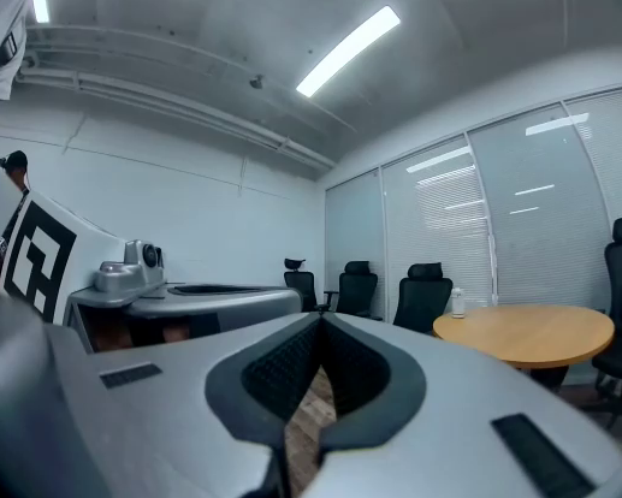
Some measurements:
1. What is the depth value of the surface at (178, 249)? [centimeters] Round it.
193 cm
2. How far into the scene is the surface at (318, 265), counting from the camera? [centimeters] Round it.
296 cm
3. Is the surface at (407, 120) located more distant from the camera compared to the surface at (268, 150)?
no
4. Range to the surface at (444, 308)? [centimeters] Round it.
123 cm
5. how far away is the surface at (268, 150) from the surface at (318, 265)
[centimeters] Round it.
206 cm
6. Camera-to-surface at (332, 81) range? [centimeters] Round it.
192 cm
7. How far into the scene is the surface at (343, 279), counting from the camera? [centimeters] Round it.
229 cm
